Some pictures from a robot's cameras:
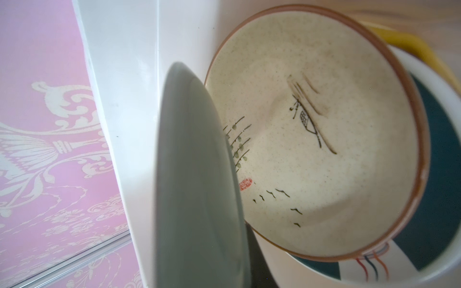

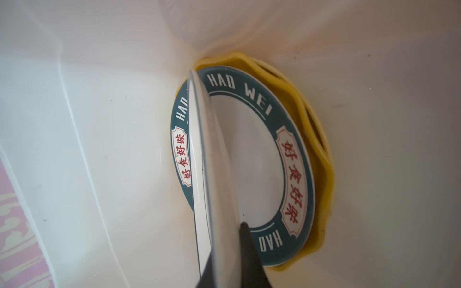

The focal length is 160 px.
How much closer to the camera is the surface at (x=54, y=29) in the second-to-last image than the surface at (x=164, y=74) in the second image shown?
2.7 in
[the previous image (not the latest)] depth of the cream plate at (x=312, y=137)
4.9 in
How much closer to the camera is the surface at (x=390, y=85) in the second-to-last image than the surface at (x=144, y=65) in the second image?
3.6 in
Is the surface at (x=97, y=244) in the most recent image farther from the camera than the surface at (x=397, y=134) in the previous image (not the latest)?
yes
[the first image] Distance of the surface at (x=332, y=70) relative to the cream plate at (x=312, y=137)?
1.8 in
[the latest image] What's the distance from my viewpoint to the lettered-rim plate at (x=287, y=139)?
4.3 in
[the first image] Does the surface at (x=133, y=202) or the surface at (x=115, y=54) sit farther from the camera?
the surface at (x=133, y=202)
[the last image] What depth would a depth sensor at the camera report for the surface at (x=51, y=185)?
5.8 in
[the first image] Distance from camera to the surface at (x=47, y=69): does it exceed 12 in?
no
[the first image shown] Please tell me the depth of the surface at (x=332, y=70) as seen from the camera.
3.8 in
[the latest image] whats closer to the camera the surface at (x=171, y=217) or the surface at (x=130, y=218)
the surface at (x=130, y=218)
